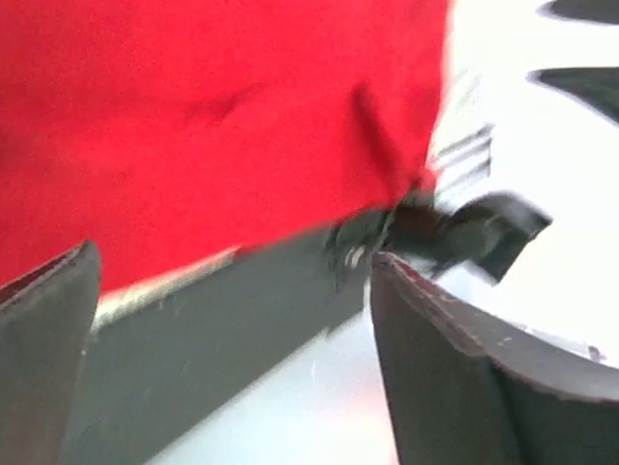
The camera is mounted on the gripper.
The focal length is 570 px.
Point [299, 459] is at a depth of 57 cm.
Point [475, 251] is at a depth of 52 cm.
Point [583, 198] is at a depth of 77 cm.
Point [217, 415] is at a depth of 46 cm.
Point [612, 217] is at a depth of 76 cm.
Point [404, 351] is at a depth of 12 cm.
